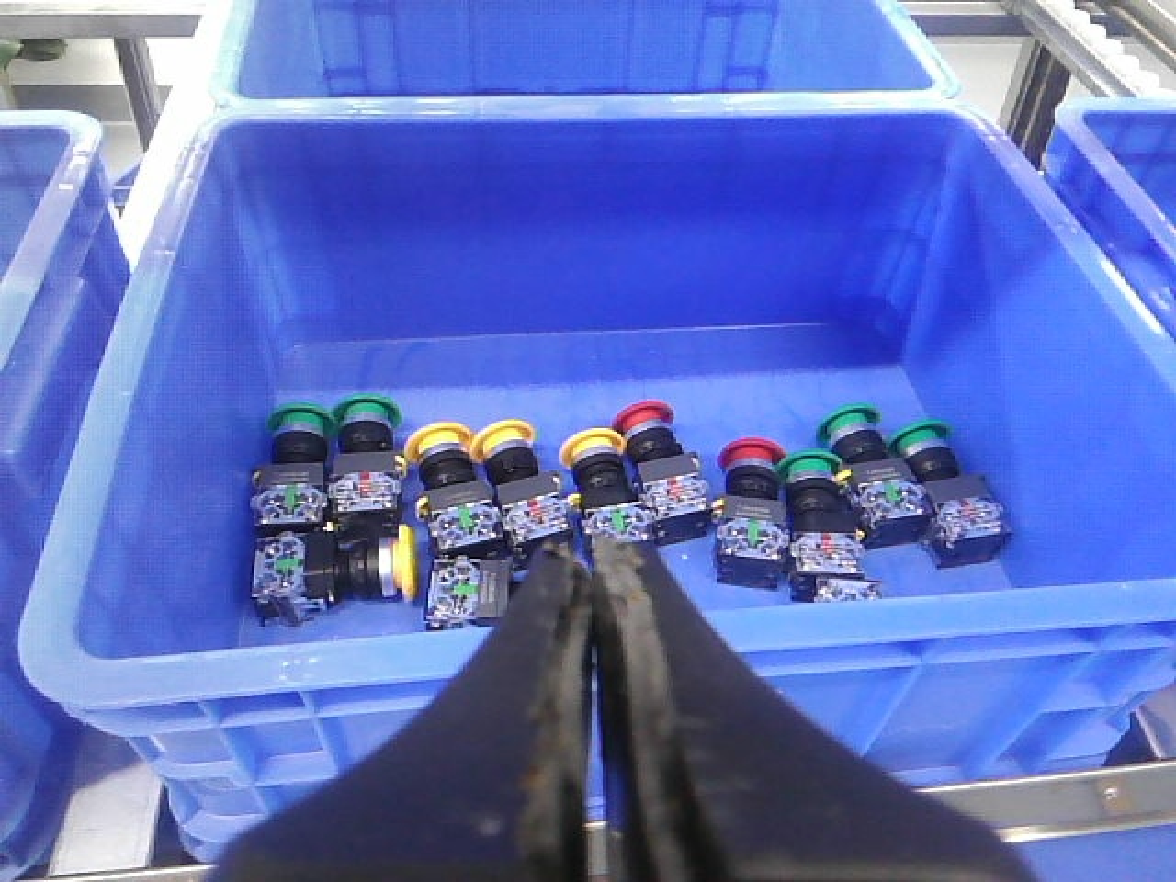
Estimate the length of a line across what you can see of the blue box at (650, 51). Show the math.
Physical size ≈ 42.5 cm
Opposite edges: (223, 51), (936, 51)
Apparent size = 936 − 223 = 713 px
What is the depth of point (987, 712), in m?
0.35
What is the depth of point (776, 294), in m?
0.59
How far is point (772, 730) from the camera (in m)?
0.07
